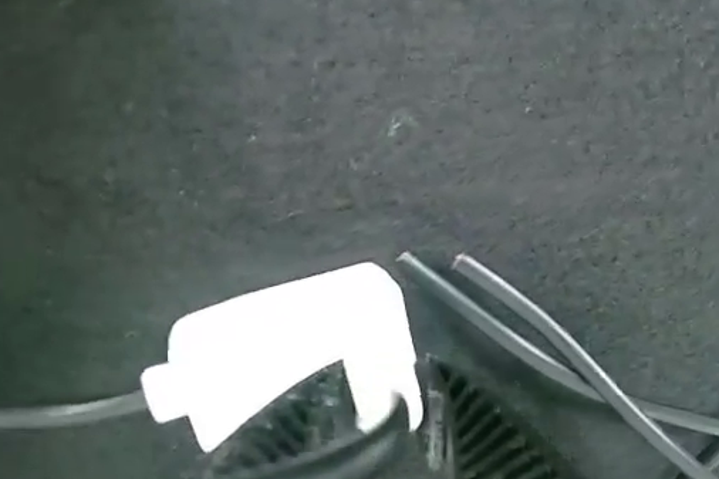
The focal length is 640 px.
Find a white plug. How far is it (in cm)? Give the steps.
Position in the image: (286, 336)
Endpoints: (144, 373), (413, 343)
Span in pixels = √((413 - 144)² + (373 - 343)²) = 271 px
Physical span ≈ 5.5 cm
Depth = focal length · physical span / span in pixels = 640 · 5.5 / 271 = 13.0 cm
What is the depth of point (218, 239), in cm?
12.7
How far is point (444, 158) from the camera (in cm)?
12.9
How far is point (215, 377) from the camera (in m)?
0.129
